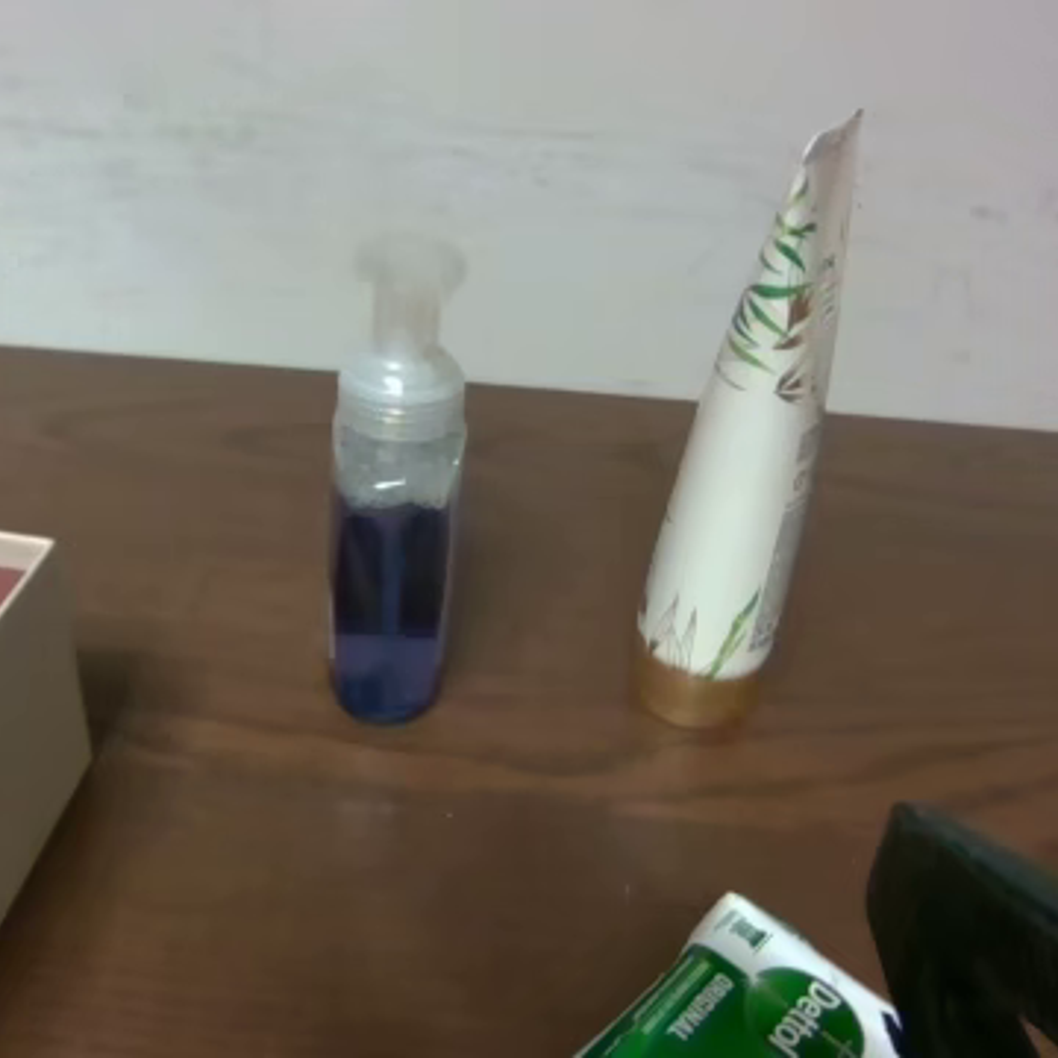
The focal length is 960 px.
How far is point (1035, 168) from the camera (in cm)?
51.6
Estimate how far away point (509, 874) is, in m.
0.30
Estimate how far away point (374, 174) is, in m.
0.55
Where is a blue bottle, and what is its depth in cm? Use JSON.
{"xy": [401, 380], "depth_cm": 30.0}
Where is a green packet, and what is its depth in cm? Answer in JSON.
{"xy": [753, 997], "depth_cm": 23.4}
